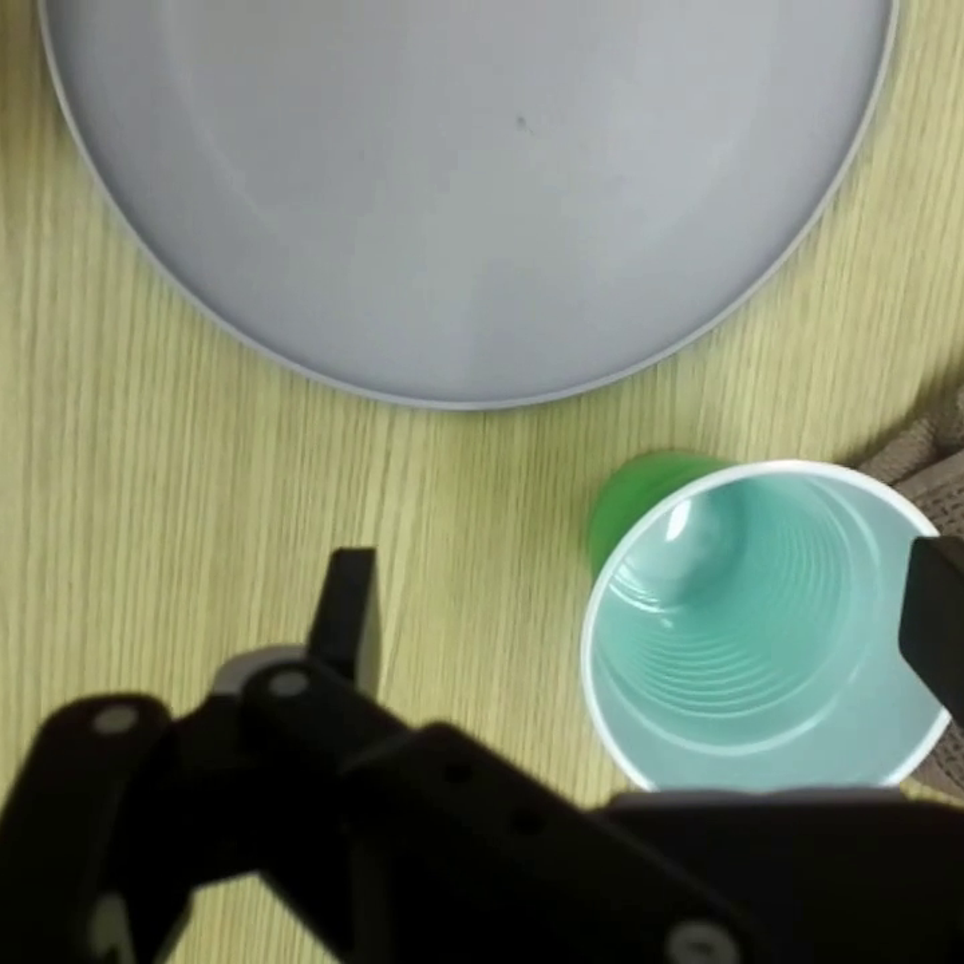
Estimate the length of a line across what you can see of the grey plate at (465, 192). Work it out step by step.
Physical size ≈ 23.2 cm
Edge pixels: (114, 204), (822, 204)
Size in pixels = 822 - 114 = 708 px
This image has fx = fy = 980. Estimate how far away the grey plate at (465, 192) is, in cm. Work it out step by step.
Depth = focal length · physical size / size in pixels = 980 · 23.2 / 708 = 32.1 cm
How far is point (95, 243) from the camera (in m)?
0.329
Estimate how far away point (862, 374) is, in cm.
33.9
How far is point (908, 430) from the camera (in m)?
0.341
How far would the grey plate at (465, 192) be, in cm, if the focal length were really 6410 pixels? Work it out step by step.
Depth = focal length · physical size / size in pixels = 6410 · 23.2 / 708 = 210.0 cm
